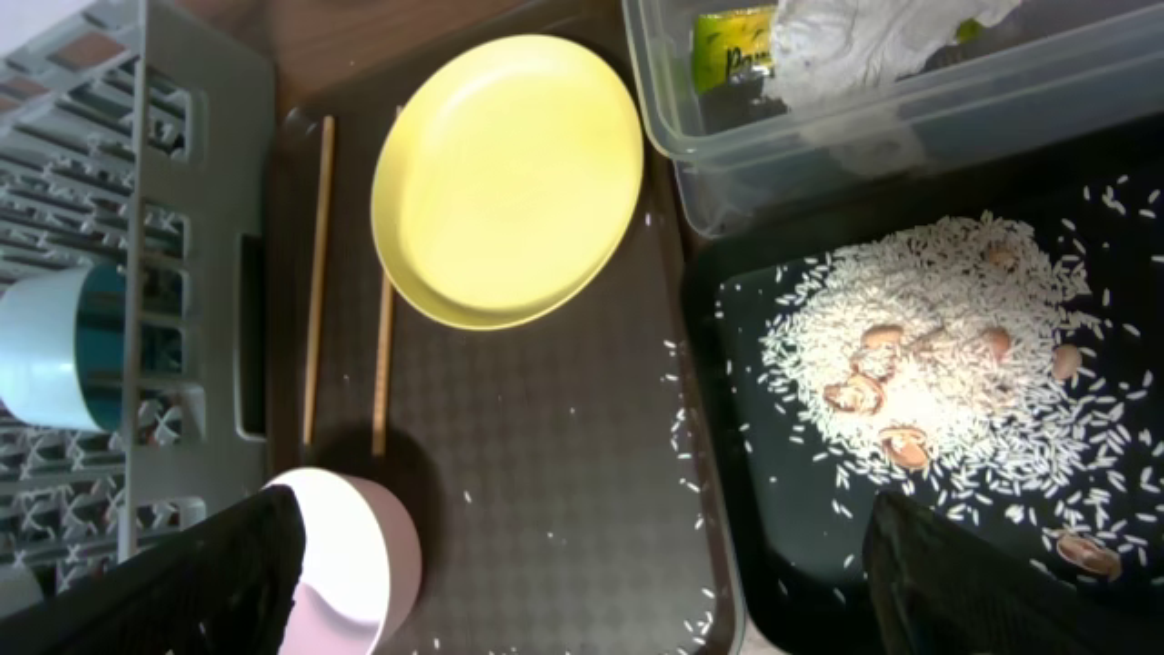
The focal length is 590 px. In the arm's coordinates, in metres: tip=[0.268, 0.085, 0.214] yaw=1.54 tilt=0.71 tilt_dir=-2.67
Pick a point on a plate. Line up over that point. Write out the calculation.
Plate: at (506, 181)
Where the gripper would land: (748, 469)
Gap right in the image: about -0.140 m
Gap up in the image: about 0.174 m
Image right, in the arm's axes = (cos(yaw), sin(yaw)) = (cos(1.54), sin(1.54)) = (0.031, 1.000)
Image up, in the arm's axes = (-sin(yaw), cos(yaw)) = (-1.000, 0.031)
Move = gap right * image right + gap up * image up = -0.140 * (0.031, 1.000) + 0.174 * (-1.000, 0.031) = (-0.178, -0.135) m
Goal = tip + move = (0.268, 0.085) + (-0.178, -0.135) = (0.090, -0.050) m
Length of the move = sqrt((-0.178)^2 + (-0.135)^2) = 0.223 m
Lined up already (within 0.02 m)? 0.223 >= 0.02, so no
